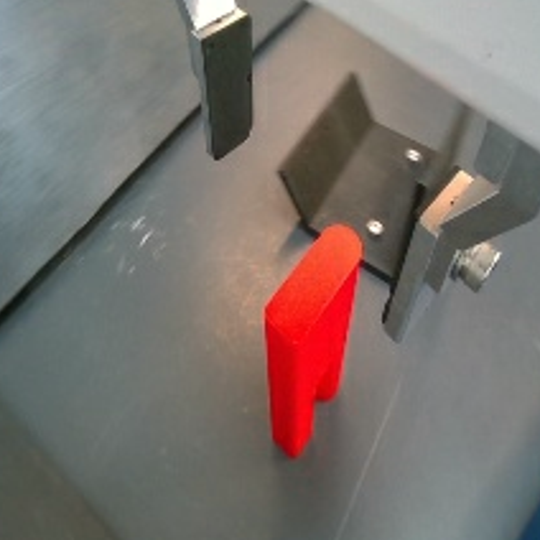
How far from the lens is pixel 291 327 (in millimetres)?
159

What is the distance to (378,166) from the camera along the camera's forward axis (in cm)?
34.3

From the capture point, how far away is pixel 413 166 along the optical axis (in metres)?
0.34

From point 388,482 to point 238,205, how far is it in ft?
0.65

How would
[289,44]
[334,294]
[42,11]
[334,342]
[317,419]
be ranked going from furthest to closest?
[289,44], [42,11], [317,419], [334,342], [334,294]

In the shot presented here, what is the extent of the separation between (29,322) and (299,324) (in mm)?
225

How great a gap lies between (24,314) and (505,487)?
33.0cm

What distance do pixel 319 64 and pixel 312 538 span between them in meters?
0.35

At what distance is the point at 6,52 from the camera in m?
0.30

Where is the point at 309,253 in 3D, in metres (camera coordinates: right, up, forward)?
(0.018, 0.005, 0.177)

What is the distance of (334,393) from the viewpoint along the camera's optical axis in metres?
0.25

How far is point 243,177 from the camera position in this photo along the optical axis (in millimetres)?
353

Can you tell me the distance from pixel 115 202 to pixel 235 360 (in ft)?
0.52

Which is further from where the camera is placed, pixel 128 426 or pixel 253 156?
pixel 253 156

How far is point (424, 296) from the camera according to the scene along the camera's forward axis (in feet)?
0.40

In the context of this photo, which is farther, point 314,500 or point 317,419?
point 317,419

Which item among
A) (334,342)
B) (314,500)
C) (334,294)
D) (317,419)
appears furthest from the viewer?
(317,419)

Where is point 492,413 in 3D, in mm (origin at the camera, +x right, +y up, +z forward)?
(140, -68, 243)

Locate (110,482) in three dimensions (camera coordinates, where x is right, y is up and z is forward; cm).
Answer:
(-9.3, -9.4, 23.1)

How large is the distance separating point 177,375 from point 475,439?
19.0 cm

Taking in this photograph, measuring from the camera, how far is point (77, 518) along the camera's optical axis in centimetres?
20.9

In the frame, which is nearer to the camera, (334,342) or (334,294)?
(334,294)

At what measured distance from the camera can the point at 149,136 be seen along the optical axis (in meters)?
0.35
